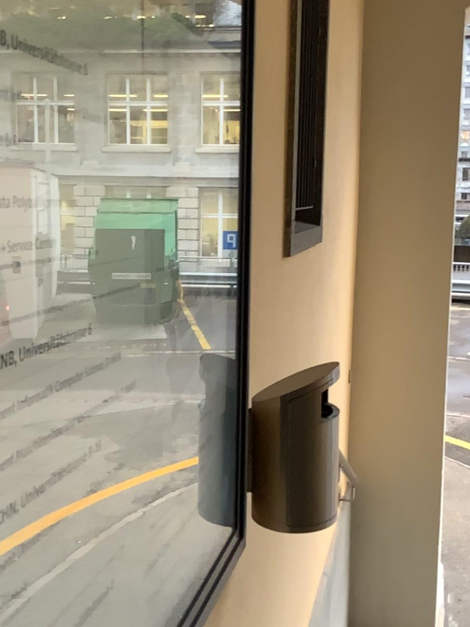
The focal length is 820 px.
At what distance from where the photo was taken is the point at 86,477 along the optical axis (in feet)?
2.78

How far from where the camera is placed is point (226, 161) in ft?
4.30

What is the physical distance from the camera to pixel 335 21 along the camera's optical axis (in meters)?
2.61

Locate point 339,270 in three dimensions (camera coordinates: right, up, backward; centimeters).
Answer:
(39, 16, -302)

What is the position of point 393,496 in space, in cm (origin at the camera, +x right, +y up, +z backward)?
(79, -91, -414)

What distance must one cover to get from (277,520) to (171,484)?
575 millimetres

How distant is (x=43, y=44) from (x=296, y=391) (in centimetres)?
104

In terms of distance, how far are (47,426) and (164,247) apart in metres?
0.36

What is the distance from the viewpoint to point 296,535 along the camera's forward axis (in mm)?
2385

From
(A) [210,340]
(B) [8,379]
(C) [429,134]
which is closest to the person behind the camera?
(B) [8,379]

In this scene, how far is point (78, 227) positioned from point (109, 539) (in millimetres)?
354

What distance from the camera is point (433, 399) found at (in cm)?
406

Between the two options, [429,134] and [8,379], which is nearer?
[8,379]

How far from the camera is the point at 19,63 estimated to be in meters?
0.67

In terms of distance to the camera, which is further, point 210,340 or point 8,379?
point 210,340

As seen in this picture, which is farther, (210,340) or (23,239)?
(210,340)

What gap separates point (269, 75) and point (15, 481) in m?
1.33

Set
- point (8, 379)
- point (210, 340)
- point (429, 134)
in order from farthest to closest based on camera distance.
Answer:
point (429, 134) > point (210, 340) > point (8, 379)

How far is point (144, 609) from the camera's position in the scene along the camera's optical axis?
1039 millimetres

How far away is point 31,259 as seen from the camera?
710 mm

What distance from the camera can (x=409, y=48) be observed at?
3.86 metres

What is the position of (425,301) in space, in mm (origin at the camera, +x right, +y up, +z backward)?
(927, 57, -3995)

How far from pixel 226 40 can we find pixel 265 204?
0.63 meters
